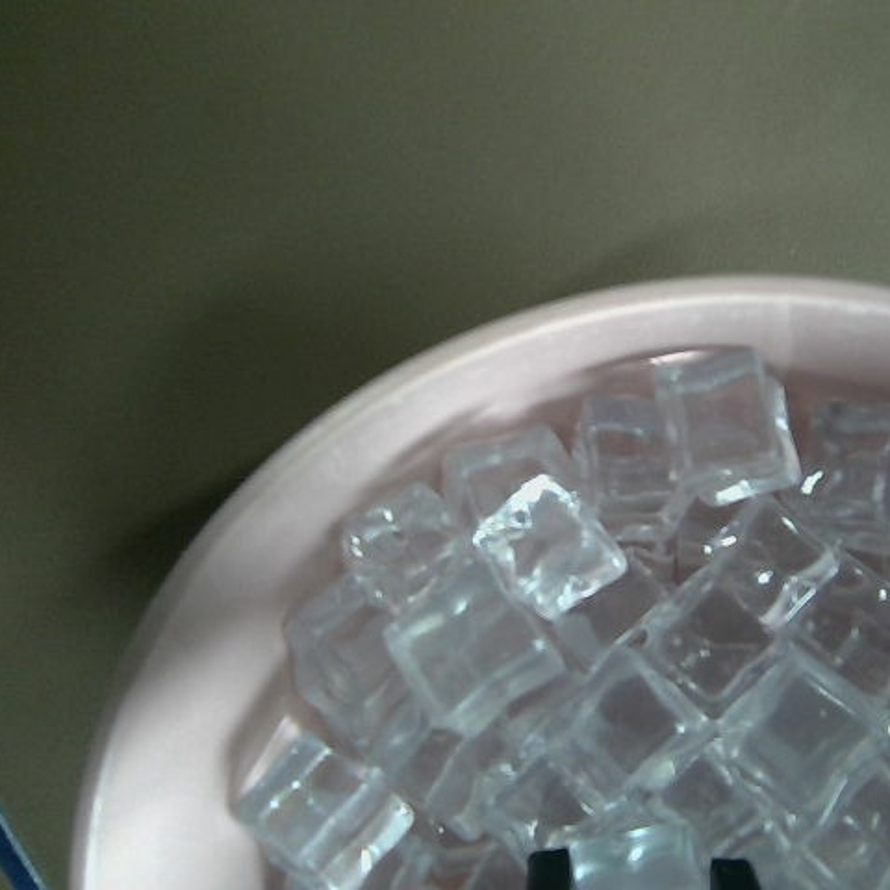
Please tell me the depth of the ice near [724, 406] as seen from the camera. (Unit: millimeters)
155

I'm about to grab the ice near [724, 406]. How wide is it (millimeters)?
22

